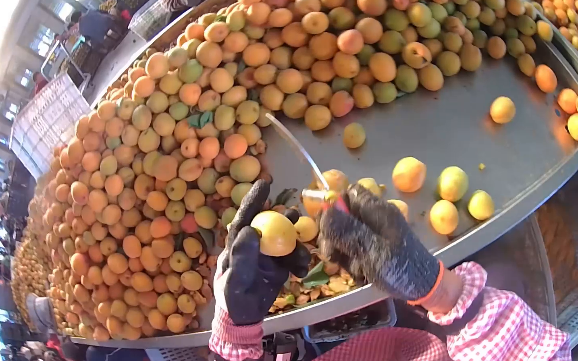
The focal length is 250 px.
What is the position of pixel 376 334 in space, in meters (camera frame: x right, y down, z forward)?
(0.158, 0.284, 0.372)

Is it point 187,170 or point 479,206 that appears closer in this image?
point 479,206

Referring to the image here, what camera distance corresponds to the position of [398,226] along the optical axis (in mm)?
174

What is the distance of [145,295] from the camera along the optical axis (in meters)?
0.433

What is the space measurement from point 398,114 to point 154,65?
0.467 meters

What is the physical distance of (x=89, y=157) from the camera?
398 millimetres

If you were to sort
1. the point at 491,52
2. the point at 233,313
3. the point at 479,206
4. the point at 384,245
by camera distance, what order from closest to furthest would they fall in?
the point at 384,245, the point at 233,313, the point at 479,206, the point at 491,52

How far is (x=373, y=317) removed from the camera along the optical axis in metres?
0.581

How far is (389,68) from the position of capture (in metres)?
0.361

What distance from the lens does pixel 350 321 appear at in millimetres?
595

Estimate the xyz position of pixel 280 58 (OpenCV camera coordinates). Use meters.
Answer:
(-0.018, -0.236, 0.441)

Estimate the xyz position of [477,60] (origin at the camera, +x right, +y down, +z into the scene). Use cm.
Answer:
(34.6, -22.7, 32.2)

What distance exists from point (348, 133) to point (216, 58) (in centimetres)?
29.4

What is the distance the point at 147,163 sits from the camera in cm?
44.6

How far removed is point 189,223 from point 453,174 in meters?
0.469

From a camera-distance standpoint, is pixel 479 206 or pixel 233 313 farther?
pixel 479 206

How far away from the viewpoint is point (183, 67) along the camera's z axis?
1.396 ft

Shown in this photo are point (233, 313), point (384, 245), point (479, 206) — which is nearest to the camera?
point (384, 245)

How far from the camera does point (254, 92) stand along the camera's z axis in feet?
1.525

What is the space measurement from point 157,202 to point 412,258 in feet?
1.447

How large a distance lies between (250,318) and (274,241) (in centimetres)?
9.4

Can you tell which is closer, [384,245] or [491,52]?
[384,245]

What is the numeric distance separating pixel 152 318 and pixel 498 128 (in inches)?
30.53
